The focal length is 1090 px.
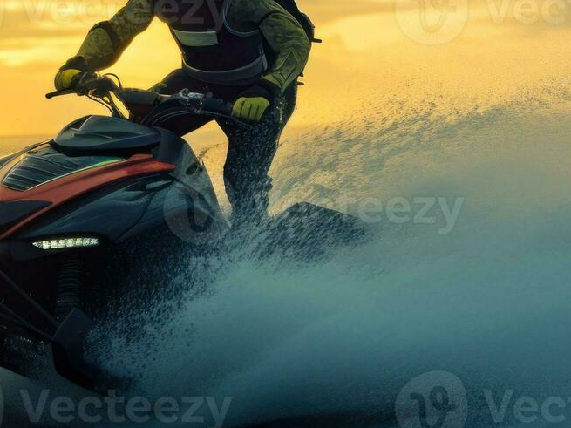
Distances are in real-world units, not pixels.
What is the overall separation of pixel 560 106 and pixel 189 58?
258 centimetres

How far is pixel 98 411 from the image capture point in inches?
219

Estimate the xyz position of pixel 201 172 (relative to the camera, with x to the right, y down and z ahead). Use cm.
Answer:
(-45, -22, 578)

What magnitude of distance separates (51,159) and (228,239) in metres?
1.04

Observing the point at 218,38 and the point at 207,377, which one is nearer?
the point at 207,377

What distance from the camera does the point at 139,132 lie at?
5.59 metres

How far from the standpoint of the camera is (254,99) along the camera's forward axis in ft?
18.8

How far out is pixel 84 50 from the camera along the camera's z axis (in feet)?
22.7

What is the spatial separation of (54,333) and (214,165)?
3501mm

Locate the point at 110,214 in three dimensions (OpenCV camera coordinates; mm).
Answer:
(-826, -1, 5102)

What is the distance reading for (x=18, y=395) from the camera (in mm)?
6196

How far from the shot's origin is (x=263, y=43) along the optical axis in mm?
6748

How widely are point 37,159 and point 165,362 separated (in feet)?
3.99

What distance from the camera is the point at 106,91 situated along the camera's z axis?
600 cm

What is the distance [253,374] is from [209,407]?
292 mm

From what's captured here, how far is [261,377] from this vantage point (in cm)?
540

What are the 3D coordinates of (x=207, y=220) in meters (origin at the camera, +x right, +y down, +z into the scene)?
(-0.40, 0.04, 5.63)

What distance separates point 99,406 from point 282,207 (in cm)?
182

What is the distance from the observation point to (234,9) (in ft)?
21.0

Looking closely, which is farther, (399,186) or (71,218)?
(399,186)

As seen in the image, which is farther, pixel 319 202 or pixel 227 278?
pixel 319 202
